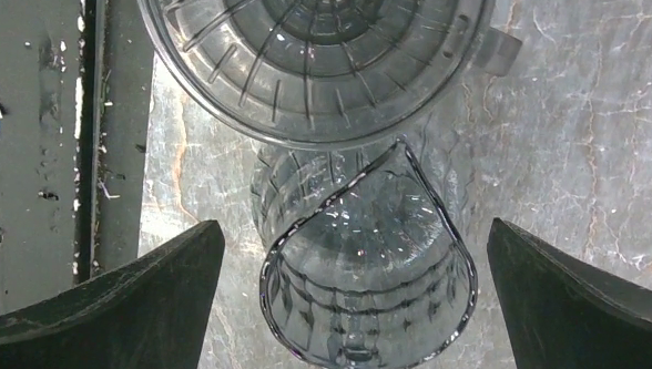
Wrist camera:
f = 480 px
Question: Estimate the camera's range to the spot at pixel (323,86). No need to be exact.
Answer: about 17 centimetres

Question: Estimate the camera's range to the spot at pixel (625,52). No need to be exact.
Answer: about 22 centimetres

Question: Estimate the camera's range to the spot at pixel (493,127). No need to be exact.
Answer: about 24 centimetres

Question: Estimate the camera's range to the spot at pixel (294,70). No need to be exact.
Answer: about 18 centimetres

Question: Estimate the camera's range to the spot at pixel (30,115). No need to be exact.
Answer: about 24 centimetres

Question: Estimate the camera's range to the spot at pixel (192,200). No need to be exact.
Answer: about 26 centimetres

